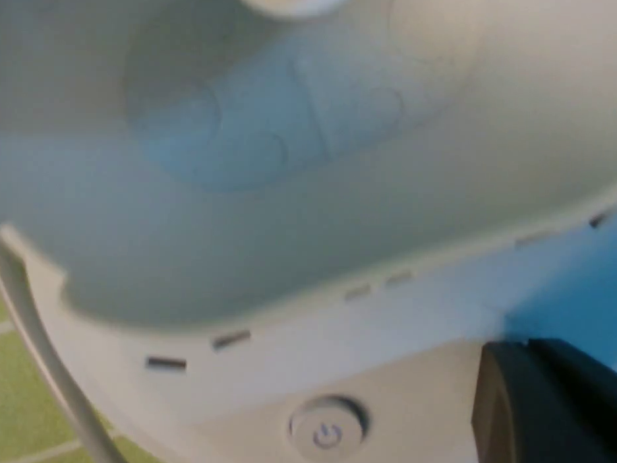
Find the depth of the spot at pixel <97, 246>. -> 80 millimetres or so.
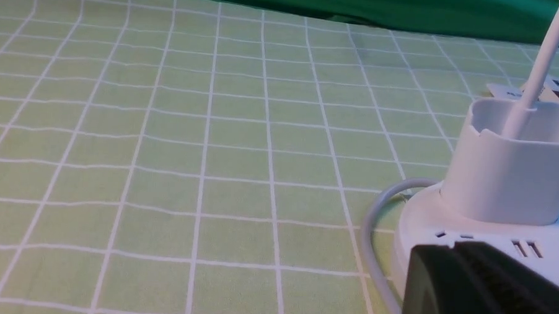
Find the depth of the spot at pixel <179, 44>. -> 521 millimetres or so.
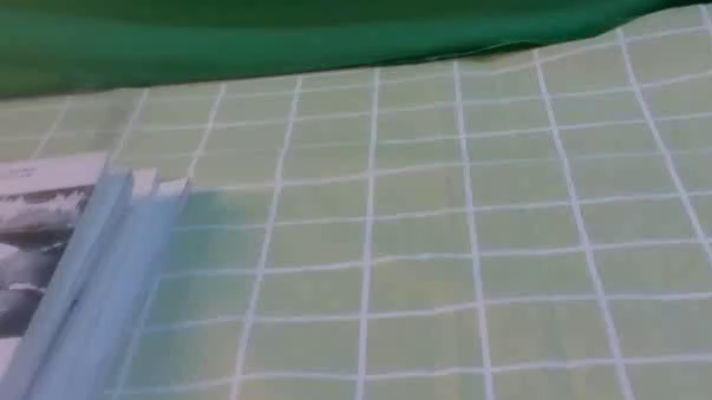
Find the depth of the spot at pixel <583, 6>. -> 611 millimetres or so.
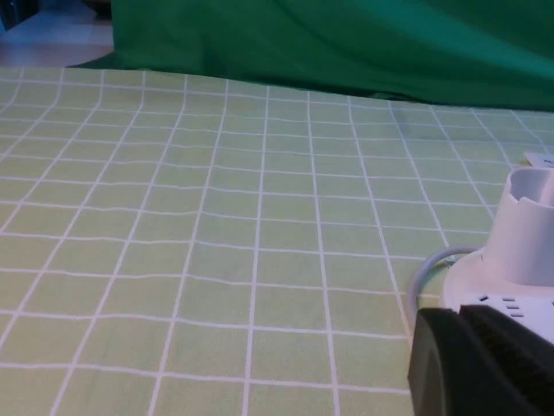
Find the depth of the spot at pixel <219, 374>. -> 282 millimetres or so.
